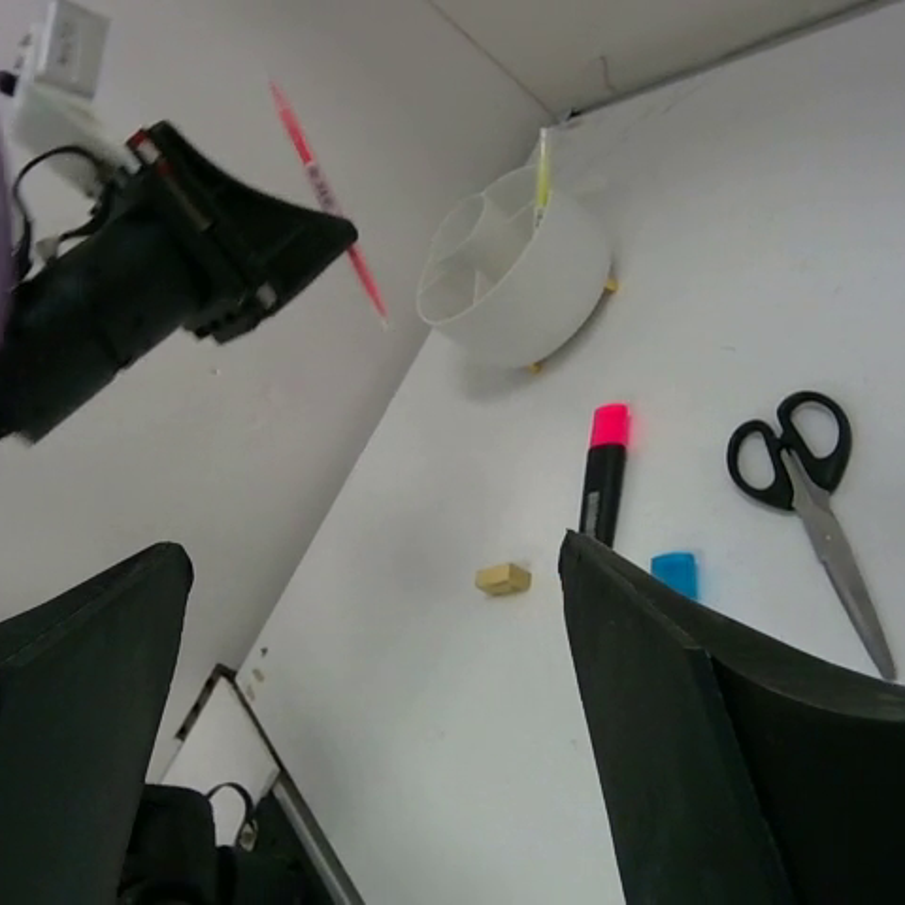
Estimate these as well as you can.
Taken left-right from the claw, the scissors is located 21.0 cm to the right.
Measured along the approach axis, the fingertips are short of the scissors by 14.7 cm.
